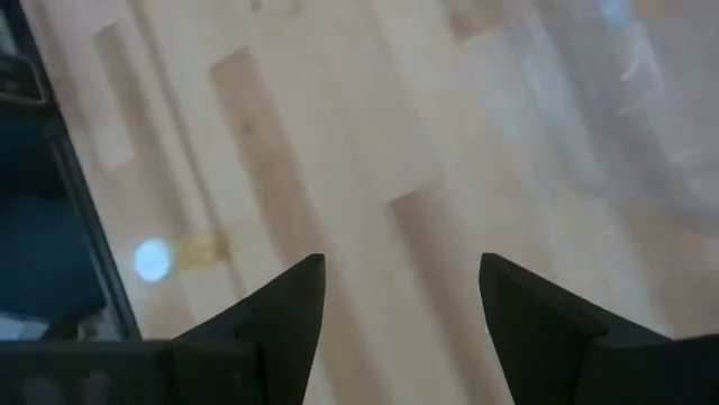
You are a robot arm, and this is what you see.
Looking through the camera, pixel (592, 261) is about 23.1 centimetres away.
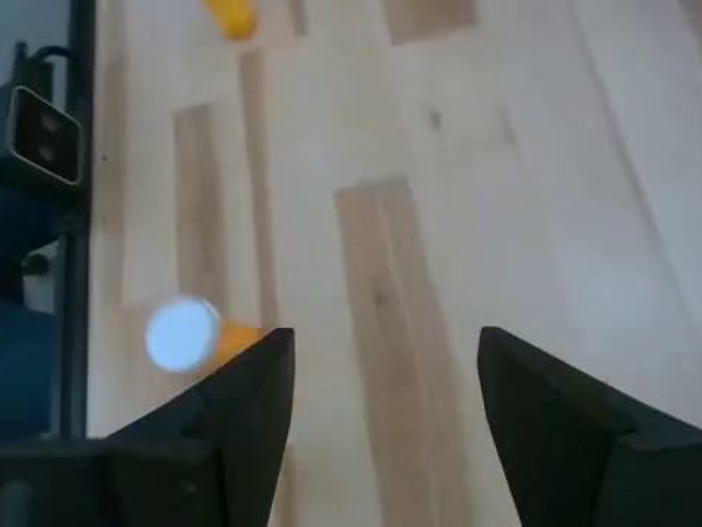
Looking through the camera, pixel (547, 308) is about 20.4 centimetres away.
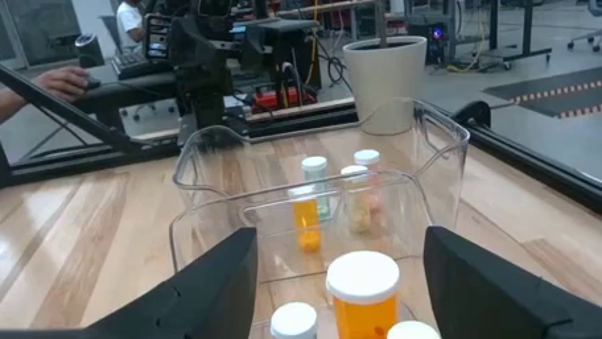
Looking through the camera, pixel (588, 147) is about 225.2 centimetres away.
